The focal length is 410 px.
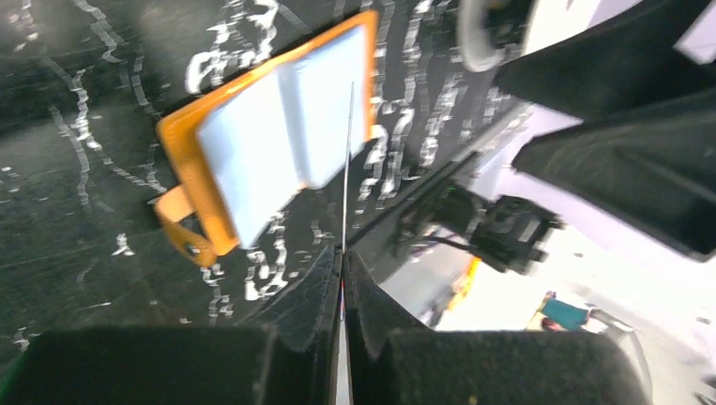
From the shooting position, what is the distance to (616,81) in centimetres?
21.9

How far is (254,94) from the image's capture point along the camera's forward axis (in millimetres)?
217

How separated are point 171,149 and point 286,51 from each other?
0.086 meters

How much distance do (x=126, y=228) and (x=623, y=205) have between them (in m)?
0.225

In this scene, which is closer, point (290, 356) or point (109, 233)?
point (290, 356)

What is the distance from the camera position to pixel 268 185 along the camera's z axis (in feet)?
0.833

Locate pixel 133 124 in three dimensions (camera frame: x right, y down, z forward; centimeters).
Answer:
(-10.1, -3.5, 18.0)

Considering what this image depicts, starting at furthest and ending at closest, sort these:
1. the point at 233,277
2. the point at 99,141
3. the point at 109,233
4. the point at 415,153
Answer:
1. the point at 415,153
2. the point at 233,277
3. the point at 109,233
4. the point at 99,141

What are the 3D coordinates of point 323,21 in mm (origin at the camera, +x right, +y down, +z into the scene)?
(-21, -108, 240)

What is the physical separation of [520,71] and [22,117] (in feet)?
0.753

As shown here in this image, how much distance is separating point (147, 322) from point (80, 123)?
0.137 meters

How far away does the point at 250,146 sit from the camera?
227mm

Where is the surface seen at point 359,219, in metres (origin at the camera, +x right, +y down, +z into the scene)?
(0.002, 0.017, 0.408)

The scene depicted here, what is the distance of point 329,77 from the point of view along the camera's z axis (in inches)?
9.89

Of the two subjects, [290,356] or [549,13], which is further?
[549,13]

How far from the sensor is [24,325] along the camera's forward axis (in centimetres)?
18.3

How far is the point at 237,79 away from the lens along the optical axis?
0.689ft

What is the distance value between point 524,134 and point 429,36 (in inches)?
18.73

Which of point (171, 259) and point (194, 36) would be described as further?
point (171, 259)

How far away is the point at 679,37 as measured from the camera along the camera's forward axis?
0.204m

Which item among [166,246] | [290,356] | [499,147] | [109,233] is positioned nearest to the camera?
[290,356]

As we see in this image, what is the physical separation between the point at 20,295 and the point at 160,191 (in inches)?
2.97

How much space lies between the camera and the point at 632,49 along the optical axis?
0.209m
